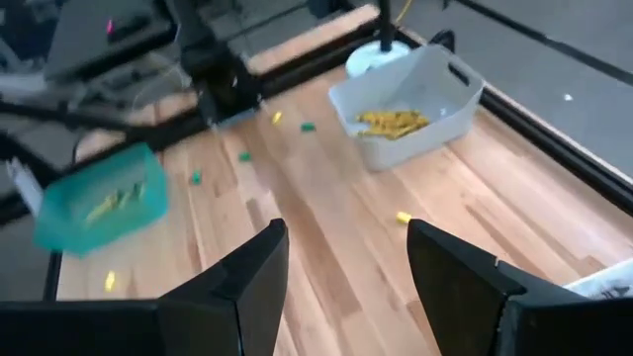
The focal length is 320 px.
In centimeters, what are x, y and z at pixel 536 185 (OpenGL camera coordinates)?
(27.6, -1.0, -41.0)

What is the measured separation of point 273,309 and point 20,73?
9.739ft

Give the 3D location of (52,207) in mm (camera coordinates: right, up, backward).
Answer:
(-449, -49, -527)

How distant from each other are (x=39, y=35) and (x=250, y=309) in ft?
10.069

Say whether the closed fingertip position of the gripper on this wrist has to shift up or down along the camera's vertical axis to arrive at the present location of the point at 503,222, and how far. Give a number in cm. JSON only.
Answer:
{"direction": "down", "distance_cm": 3.6}

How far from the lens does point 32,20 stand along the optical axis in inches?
87.87

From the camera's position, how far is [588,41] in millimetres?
1718

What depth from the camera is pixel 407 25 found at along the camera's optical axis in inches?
86.56

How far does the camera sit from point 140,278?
465 mm

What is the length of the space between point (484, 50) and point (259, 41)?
1.605 m

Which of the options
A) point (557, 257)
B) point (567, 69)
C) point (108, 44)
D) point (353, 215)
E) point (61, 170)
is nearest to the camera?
point (557, 257)

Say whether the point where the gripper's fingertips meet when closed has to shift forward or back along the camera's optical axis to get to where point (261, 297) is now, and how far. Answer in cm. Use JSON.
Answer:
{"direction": "back", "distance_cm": 3.8}

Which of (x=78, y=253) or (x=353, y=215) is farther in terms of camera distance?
(x=78, y=253)

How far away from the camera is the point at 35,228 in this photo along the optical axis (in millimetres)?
480

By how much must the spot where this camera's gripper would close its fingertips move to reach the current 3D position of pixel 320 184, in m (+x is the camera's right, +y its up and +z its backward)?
(-0.013, 0.008, -0.383)

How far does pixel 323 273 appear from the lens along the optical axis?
0.406 m

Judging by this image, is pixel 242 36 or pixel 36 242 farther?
pixel 242 36

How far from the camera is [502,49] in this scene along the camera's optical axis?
6.012 ft

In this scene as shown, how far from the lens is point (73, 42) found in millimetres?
933

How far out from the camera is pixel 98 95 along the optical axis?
256.4cm

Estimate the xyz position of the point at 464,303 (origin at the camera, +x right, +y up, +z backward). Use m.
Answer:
(0.032, -0.028, -0.072)

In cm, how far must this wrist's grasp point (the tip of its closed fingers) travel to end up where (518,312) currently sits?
5.9

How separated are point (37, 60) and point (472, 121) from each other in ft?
9.173

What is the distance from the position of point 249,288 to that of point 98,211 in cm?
62.6

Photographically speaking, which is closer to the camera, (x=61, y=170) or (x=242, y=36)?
(x=61, y=170)

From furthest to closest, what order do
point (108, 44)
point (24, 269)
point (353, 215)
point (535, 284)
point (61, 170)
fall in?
point (108, 44)
point (61, 170)
point (24, 269)
point (353, 215)
point (535, 284)
